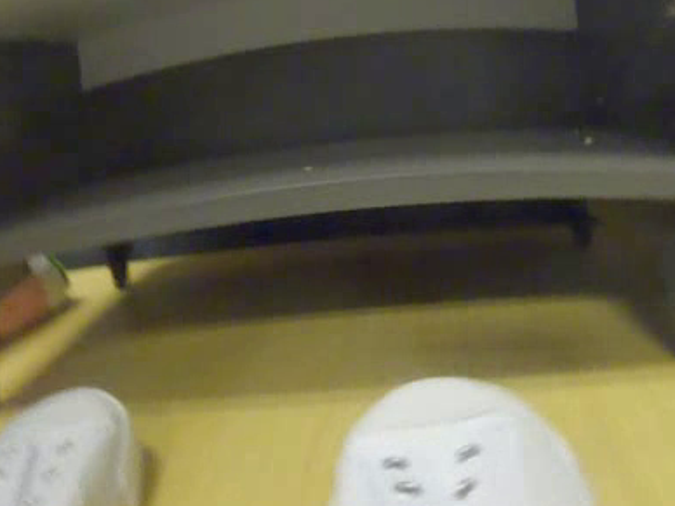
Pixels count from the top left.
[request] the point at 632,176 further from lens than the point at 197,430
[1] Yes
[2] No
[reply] [2] No
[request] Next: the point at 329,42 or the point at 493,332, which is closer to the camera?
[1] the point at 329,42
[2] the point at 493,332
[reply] [2] the point at 493,332
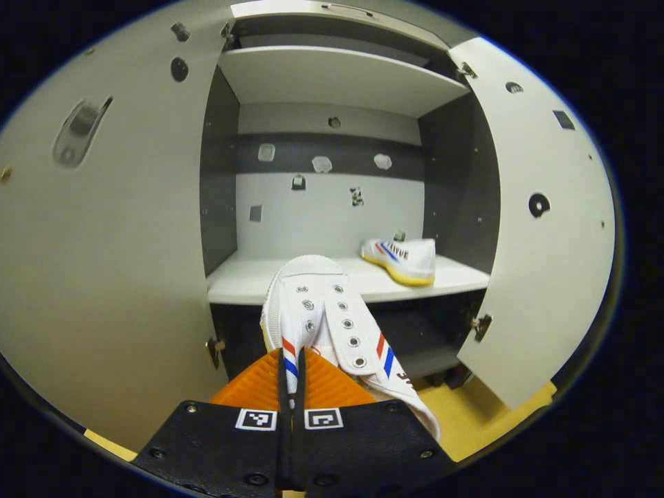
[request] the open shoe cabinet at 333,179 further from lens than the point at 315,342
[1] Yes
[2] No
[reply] [1] Yes
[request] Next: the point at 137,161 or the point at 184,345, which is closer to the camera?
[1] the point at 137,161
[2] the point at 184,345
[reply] [1] the point at 137,161
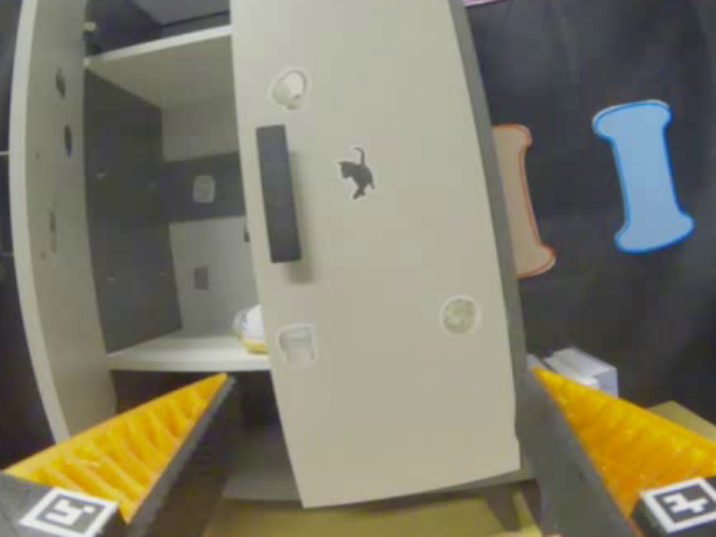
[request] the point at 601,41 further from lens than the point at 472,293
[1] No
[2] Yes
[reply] [2] Yes
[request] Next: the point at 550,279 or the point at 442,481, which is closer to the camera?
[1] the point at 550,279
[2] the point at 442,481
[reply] [2] the point at 442,481
